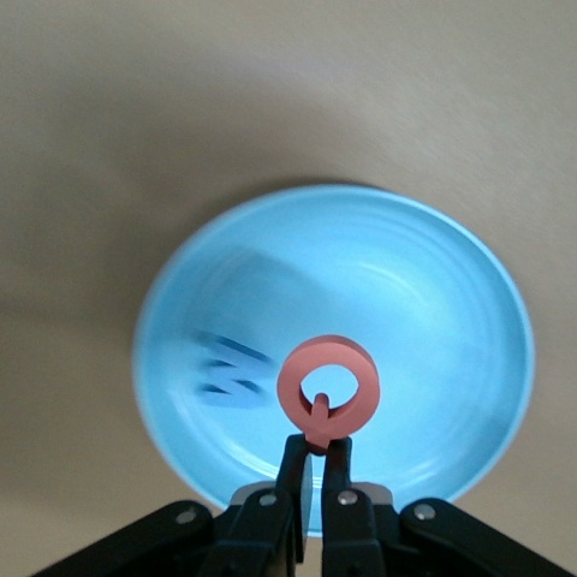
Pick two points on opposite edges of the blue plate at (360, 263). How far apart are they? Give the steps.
Real size ≈ 19.3 cm
Opposite edges: (135, 345), (533, 347)
Size in pixels = √((533 − 135)² + (347 − 345)²) = 398 px
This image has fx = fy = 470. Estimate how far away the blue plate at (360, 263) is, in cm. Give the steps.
Depth = focal length × real size ÷ size in pixels = 470 × 19.3 ÷ 398 = 22.8 cm
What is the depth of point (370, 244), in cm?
22.8
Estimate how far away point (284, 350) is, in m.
0.247
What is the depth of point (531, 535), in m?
0.303
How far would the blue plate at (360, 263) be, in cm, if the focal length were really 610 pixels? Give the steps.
Depth = focal length × real size ÷ size in pixels = 610 × 19.3 ÷ 398 = 29.6 cm
